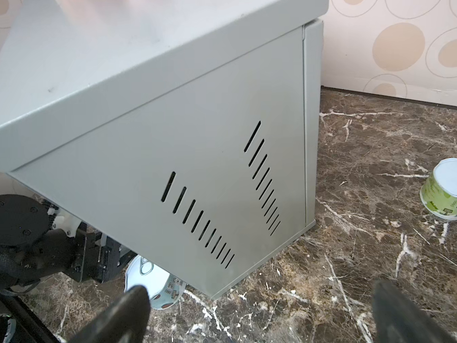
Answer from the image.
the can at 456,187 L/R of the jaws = right
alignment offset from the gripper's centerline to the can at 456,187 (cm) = right by 30.5, then down by 10.0
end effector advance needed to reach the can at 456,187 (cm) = 23.3
